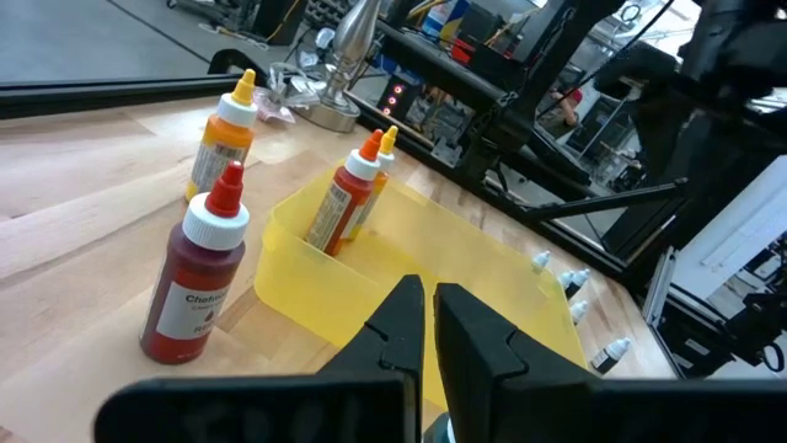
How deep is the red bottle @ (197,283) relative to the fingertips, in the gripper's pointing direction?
Around 77 mm to go.
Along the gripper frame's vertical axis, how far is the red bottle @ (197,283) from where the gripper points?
Shift 38 mm down.
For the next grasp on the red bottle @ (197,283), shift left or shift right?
Left.
